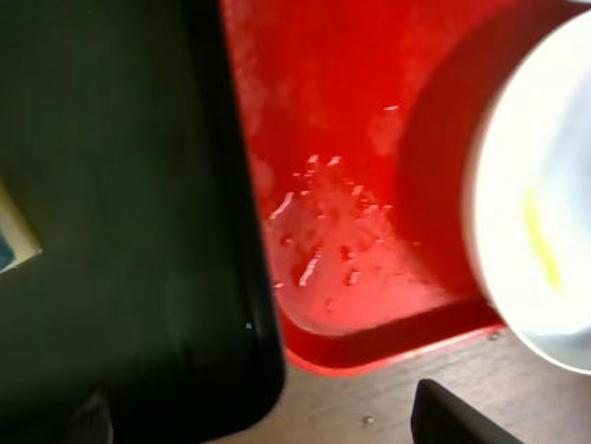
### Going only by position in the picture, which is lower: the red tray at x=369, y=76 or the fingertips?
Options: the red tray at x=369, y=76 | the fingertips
the fingertips

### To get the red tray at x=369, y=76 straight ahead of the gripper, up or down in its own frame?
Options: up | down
up

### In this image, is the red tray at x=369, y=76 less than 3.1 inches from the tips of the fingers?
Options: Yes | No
No

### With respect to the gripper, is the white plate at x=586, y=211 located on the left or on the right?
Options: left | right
right

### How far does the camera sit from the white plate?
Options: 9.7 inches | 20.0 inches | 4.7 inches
9.7 inches

